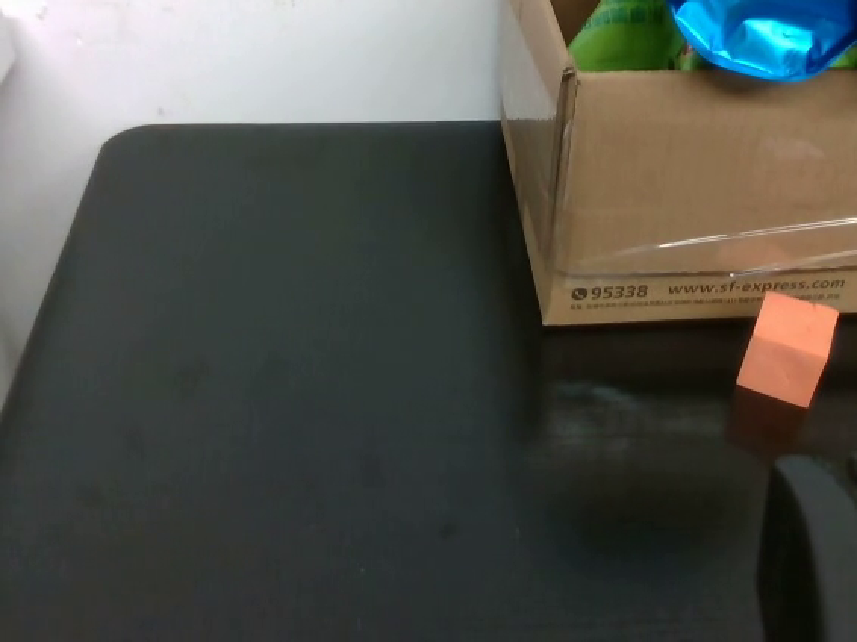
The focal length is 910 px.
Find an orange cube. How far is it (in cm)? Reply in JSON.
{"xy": [789, 352], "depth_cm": 45.1}
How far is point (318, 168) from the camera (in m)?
0.62
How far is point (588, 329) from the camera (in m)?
0.50
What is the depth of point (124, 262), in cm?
53.9
